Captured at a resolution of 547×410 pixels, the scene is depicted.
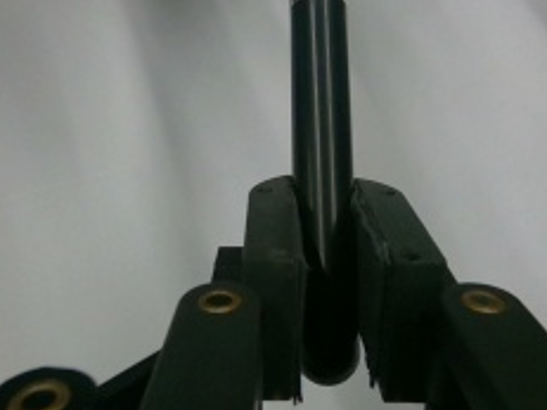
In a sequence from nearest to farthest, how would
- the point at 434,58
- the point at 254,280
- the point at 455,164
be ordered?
1. the point at 254,280
2. the point at 455,164
3. the point at 434,58

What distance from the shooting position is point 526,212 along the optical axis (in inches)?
7.08

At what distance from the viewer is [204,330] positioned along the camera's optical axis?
64 mm

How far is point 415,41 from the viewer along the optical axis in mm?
211

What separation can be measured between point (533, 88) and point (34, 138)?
19.2 cm

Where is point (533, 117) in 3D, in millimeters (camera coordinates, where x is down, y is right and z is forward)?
(-34, 101, 197)

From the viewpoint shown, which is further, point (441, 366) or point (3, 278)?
point (3, 278)

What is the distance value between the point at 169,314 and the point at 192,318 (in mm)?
99

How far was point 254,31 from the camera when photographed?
210 millimetres

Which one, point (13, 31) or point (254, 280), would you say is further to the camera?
point (13, 31)

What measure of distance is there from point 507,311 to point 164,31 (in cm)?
18.0

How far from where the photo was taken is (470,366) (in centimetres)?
6.1

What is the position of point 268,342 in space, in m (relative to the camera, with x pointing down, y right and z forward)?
(0.020, -0.001, 0.074)

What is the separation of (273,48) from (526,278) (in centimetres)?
12.6

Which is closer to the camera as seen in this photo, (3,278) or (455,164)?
(3,278)

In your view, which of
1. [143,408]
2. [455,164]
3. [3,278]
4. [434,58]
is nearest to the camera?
[143,408]

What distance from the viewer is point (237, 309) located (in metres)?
0.07

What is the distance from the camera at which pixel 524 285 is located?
0.553 ft

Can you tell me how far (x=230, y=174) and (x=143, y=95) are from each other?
1.87 inches

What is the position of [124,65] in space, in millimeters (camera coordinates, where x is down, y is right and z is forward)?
(-55, -58, 200)

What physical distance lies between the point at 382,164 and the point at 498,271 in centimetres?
5.3

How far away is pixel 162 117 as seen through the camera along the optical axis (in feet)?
0.63

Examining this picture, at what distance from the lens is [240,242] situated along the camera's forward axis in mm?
172
